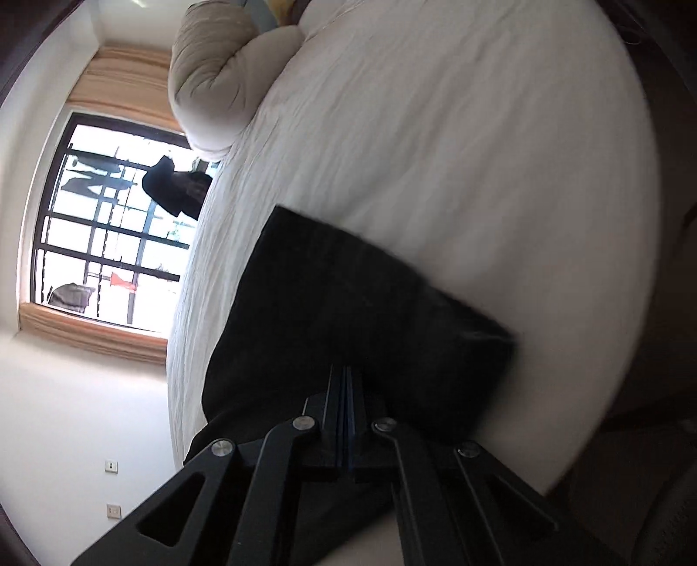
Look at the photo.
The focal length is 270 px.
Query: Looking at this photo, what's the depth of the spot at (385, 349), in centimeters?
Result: approx. 10.6 centimeters
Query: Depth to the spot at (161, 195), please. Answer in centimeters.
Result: approx. 149.6 centimeters
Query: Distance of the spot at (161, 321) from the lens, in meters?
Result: approx. 2.516 meters
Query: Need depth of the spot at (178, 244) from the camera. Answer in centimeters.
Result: approx. 238.5 centimeters
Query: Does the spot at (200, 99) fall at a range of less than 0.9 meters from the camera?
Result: yes
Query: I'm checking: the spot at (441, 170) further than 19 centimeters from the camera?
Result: no
